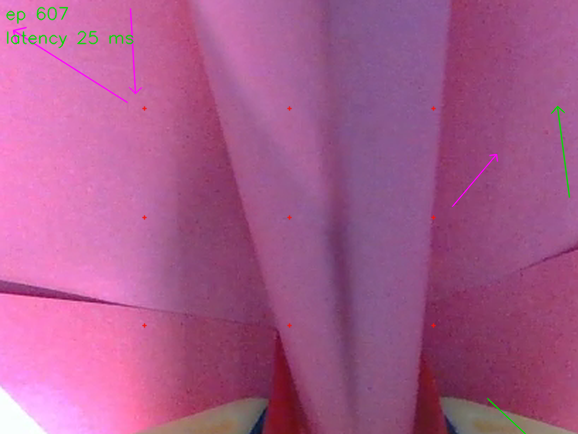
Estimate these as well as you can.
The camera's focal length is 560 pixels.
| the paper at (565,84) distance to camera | 74 mm |
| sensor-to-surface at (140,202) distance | 86 mm |
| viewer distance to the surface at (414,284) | 77 mm |
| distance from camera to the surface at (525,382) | 85 mm |
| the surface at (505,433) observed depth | 71 mm |
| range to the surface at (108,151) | 84 mm |
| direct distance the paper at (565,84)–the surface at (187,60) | 53 mm |
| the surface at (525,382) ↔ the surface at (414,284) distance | 27 mm |
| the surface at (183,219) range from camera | 86 mm |
